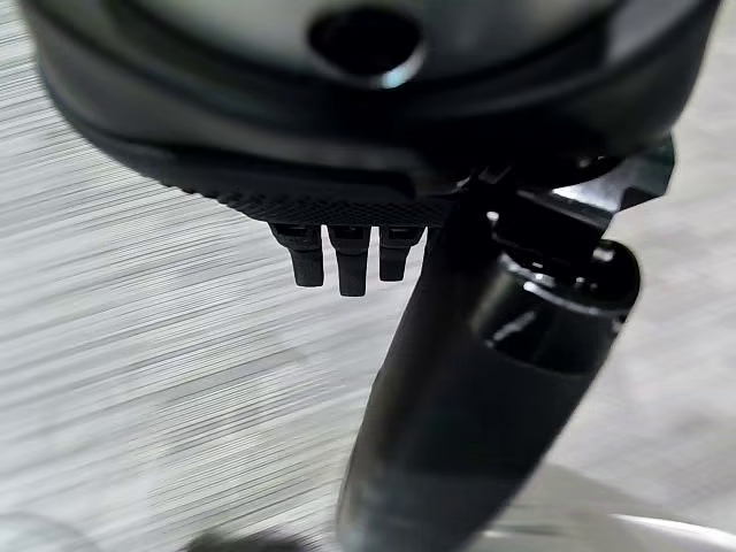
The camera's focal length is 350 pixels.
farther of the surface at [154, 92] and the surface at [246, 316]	surface at [246, 316]
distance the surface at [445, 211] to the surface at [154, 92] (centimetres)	5
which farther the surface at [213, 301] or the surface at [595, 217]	surface at [213, 301]
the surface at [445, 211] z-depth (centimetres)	6
